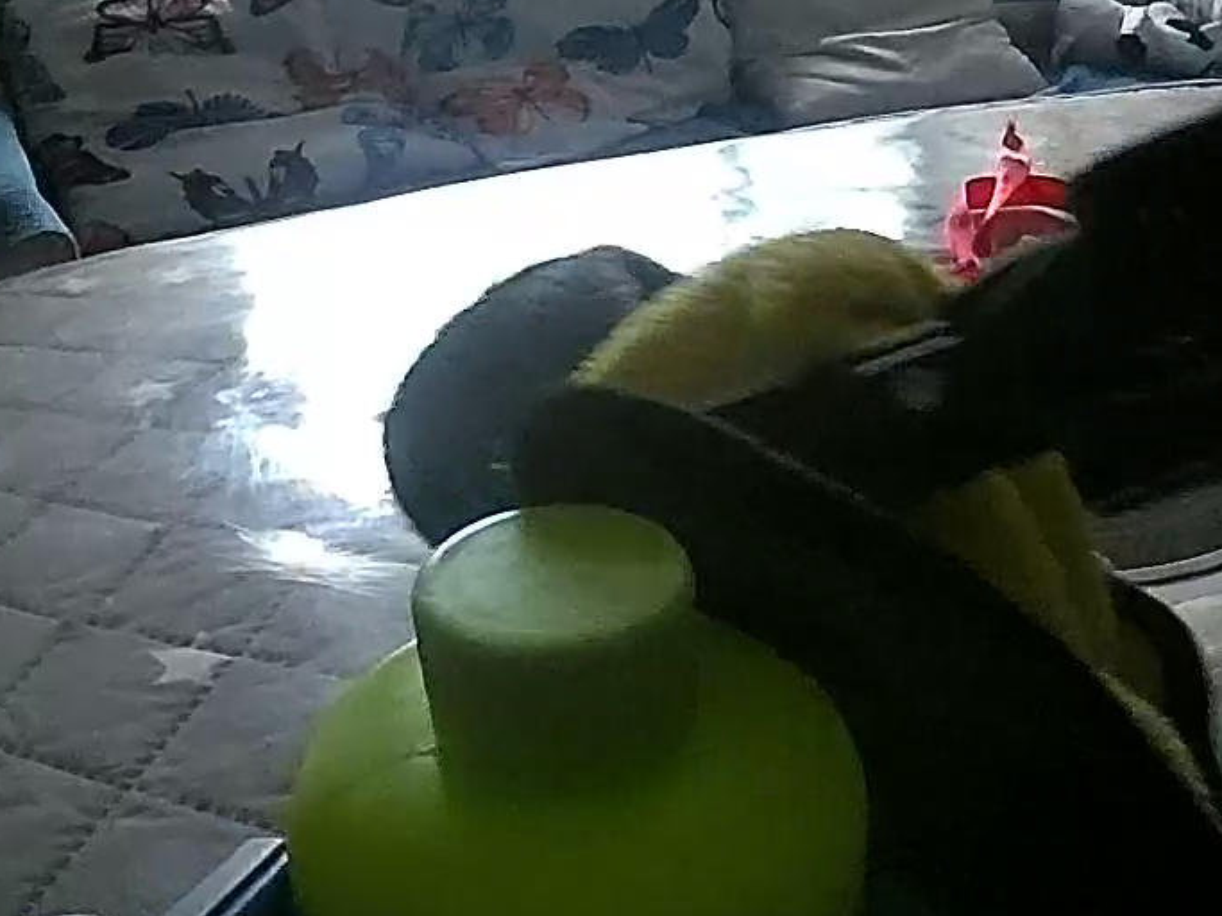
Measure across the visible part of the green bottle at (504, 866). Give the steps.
True size ≈ 5.0 cm
Edge pixels: (294, 866), (865, 866)
Size in pixels = 865 - 294 = 571 px
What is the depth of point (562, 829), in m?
0.10
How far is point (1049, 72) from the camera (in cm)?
224.2
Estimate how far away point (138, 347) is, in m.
0.49
